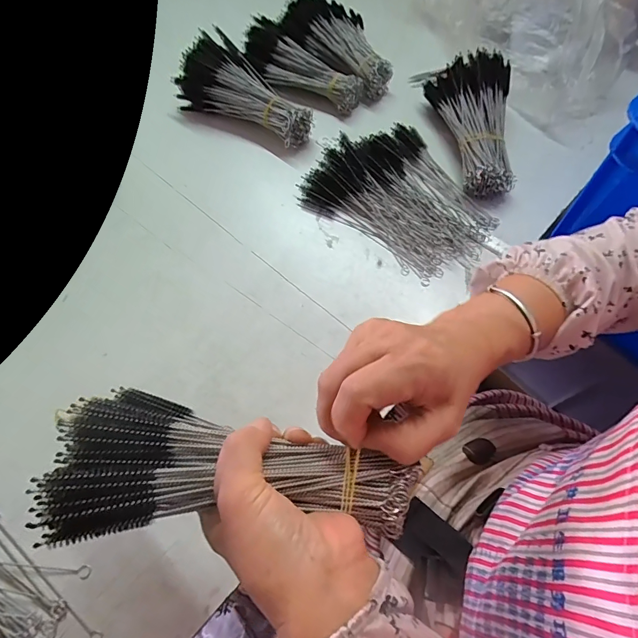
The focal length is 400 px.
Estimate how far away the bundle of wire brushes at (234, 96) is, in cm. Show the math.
Opposite edges: (180, 66), (312, 114)
Real span ≈ 19.7 cm
Span in the image = √((312 − 180)² + (114 − 66)²) = 140 px
Distance from the camera = focal length × real span ÷ span in the image = 400 × 19.7 ÷ 140 = 56.3 cm
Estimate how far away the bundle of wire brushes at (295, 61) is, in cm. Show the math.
Opposite edges: (246, 31), (357, 106)
Real span ≈ 20.1 cm
Span in the image = √((357 − 246)² + (106 − 31)²) = 134 px
Distance from the camera = focal length × real span ÷ span in the image = 400 × 20.1 ÷ 134 = 60.0 cm
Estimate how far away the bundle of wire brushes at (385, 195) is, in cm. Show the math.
Opposite edges: (322, 150), (481, 251)
Real span ≈ 23.6 cm
Span in the image = √((481 − 322)² + (251 − 150)²) = 188 px
Distance from the camera = focal length × real span ÷ span in the image = 400 × 23.6 ÷ 188 = 50.2 cm
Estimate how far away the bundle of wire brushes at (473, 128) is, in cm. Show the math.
Opposite edges: (477, 48), (482, 199)
Real span ≈ 19.8 cm
Span in the image = √((482 − 477)² + (199 − 48)²) = 151 px
Distance from the camera = focal length × real span ÷ span in the image = 400 × 19.8 ÷ 151 = 52.5 cm
